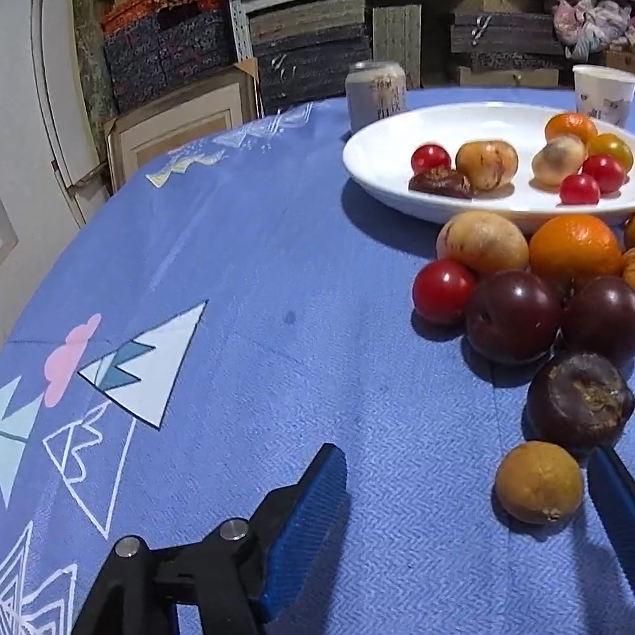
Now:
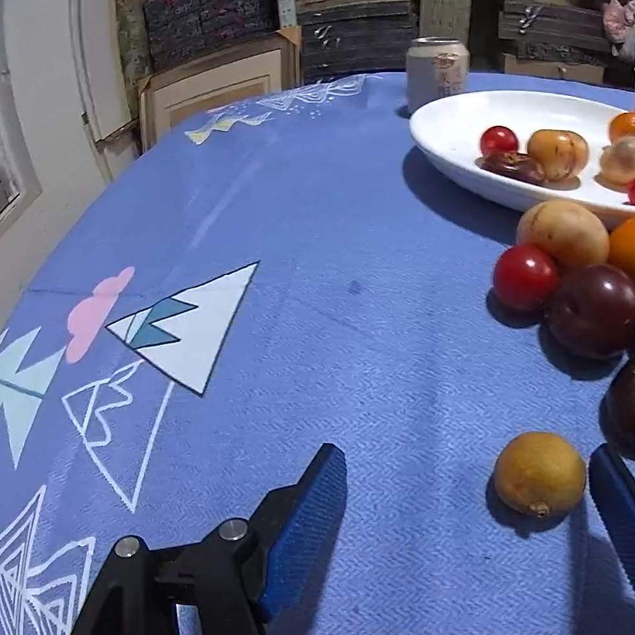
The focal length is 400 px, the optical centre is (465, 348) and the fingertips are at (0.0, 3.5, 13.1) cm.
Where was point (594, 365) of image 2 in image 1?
[516, 371]
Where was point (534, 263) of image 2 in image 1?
[449, 277]
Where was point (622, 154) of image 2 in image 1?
[551, 156]
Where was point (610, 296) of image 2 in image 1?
[521, 301]
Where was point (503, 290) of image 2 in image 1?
[421, 307]
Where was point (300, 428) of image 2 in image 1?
[242, 454]
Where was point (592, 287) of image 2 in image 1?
[502, 293]
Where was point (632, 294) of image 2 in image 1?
[545, 297]
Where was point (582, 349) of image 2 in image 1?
[500, 357]
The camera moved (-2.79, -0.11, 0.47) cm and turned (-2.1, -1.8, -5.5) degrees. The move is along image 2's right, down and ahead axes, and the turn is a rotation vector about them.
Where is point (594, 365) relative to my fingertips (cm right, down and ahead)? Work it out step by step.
In image 1: (516, 371)
Lens distortion: small
Corrected for the turn = (516, 371) rotated by (2.1, 1.8, 5.5) degrees = (527, 362)
Disparity in x = 527 - 594 = -67 px
Pixels from centre = 527 - 465 = 62 px
Depth = (focal length * move right - pixels from centre * move ahead) / disparity = (400 * (-2.79) - 62 * 0.47) / (-67) = (-1116 - 29.14) / (-67) = -1145.14 / (-67) = 17.1 cm
Right of the camera ≈ 5.8 cm
Down from the camera ≈ 0.8 cm
From the fingertips = (right, down, depth) - fingertips = (5.8, 0.8, 17.1) - (0.0, 3.5, 13.1) = (5.8, -2.7, 4.0) cm
Is that point where the fingertips would close? no
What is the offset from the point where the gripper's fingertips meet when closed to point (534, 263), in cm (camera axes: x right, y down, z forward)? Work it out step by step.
In image 1: (449, 277)
Lens distortion: small
Corrected for the turn = (449, 277) rotated by (2.1, 1.8, 5.5) degrees = (469, 261)
Disparity in x = 469 - 534 = -65 px
Pixels from centre = 469 - 465 = 4 px
Depth = (focal length * move right - pixels from centre * move ahead) / disparity = (400 * (-2.79) - 4 * 0.47) / (-65) = (-1116 - 1.88) / (-65) = -1117.88 / (-65) = 17.2 cm
Right of the camera = (x - centre x) * depth / focal length = (534 - 465) * 17.2 / 400 = 3.0 cm
Down from the camera = (y - centre y) * depth / focal length = (263 - 348) * 17.2 / 400 = -3.7 cm
From the fingertips = (right, down, depth) - fingertips = (3.0, -3.7, 17.2) - (0.0, 3.5, 13.1) = (3.0, -7.2, 4.1) cm
Is that point where the fingertips would close? no
